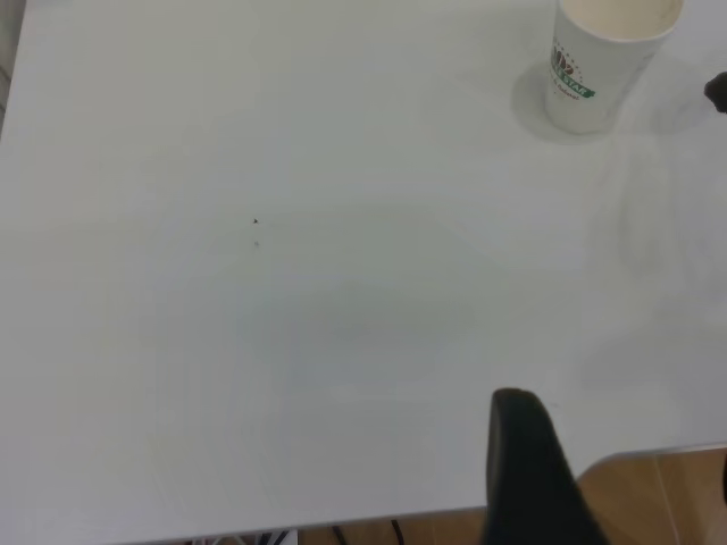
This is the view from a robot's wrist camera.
Which object, the surface at (159, 367) or the surface at (141, 166), has more distance to the camera?
Answer:
surface at (141, 166)
ok so the surface at (404, 404) and the surface at (73, 185), which one is further away from the camera in this shot
Answer:
surface at (73, 185)
How far off is the surface at (222, 143) from whoever took this picture in millimetres? Roughly is fine. Leave out the unit.
Answer:
589
Where along the depth axis is the surface at (59, 470), counting from the camera in millimetres? Roughly is fine. Leave out the unit.
Answer:
474
Let me know the depth of the surface at (215, 208). (in millimetres) Roughly is fine. Leave out the unit.
Answer:
561
What is the distance between the surface at (215, 208) and the surface at (404, 404), measured point to point in millimetres? Roughly is fine. Leave out the unit.
Answer:
222
